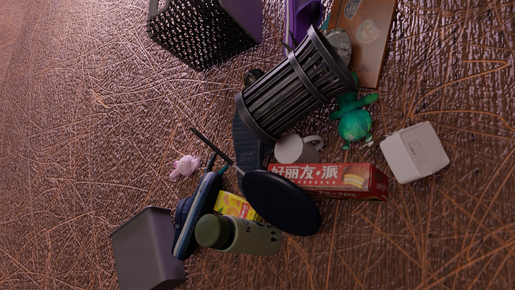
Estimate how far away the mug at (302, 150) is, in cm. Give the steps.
Edge pixels: (274, 145), (323, 145)
Actual size across the line of sight ~ 11.4 cm
Apparent size = 323 - 274 = 49 px
Focal length ~ 370 px
Depth = focal length * actual size / apparent size = 370 * 11.4 / 49 = 86.1 cm
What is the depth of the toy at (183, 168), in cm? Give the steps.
Edge pixels: (169, 177), (200, 158)
Actual size across the line of sight ~ 10.9 cm
Apparent size = sqrt((200 - 169)**2 + (177 - 158)**2) = 36 px
Depth = focal length * actual size / apparent size = 370 * 10.9 / 36 = 112.0 cm
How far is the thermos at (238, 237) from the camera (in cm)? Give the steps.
Edge pixels: (194, 230), (281, 238)
Actual size across the line of sight ~ 19.3 cm
Apparent size = sqrt((281 - 194)**2 + (238 - 230)**2) = 87 px
Depth = focal length * actual size / apparent size = 370 * 19.3 / 87 = 82.1 cm
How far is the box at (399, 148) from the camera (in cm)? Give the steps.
Edge pixels: (361, 148), (428, 121)
Actual size across the line of sight ~ 14.6 cm
Apparent size = sqrt((428 - 361)**2 + (148 - 121)**2) = 72 px
Depth = focal length * actual size / apparent size = 370 * 14.6 / 72 = 75.0 cm
